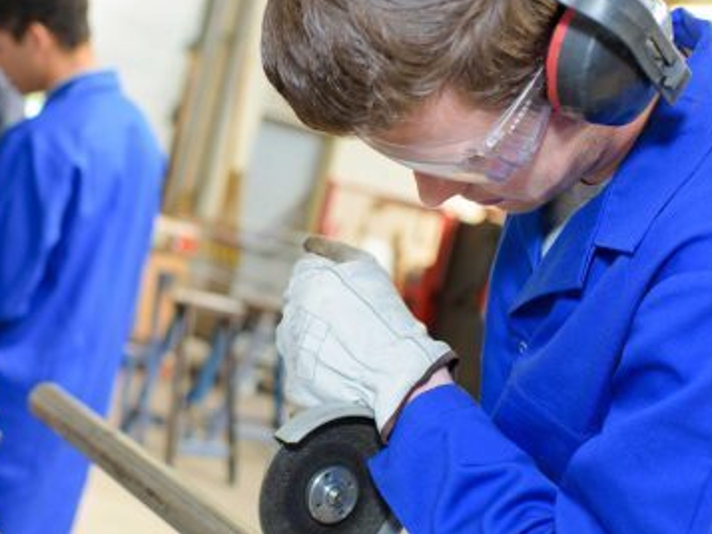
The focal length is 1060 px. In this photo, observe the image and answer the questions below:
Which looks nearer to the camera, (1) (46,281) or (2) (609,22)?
(2) (609,22)

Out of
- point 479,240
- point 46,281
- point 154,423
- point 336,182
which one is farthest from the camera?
point 336,182

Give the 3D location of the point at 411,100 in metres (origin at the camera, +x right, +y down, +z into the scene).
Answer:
(0.04, -0.12, 0.80)

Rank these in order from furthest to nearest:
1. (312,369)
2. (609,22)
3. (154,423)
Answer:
(154,423) → (312,369) → (609,22)

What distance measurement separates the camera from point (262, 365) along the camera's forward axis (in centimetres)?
689

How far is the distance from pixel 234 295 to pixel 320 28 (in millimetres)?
6412

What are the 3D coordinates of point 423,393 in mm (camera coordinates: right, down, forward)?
(53, 100, 849)

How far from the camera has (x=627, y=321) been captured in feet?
2.66

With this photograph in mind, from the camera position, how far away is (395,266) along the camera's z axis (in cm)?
747

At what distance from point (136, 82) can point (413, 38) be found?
670cm

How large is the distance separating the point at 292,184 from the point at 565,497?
7940 millimetres

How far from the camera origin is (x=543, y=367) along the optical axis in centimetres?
89

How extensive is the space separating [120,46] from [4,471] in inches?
212

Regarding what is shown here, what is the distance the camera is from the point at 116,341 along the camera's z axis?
6.99 ft

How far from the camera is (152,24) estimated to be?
23.3 ft

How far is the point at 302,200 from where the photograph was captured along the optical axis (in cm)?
870

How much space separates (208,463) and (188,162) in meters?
3.07

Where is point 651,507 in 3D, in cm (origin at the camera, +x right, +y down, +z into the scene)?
(19, 16, 72)

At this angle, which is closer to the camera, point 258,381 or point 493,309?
point 493,309

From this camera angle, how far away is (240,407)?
21.2 ft

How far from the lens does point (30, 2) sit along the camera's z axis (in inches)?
77.1

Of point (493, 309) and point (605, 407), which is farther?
point (493, 309)

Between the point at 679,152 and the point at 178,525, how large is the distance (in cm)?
56
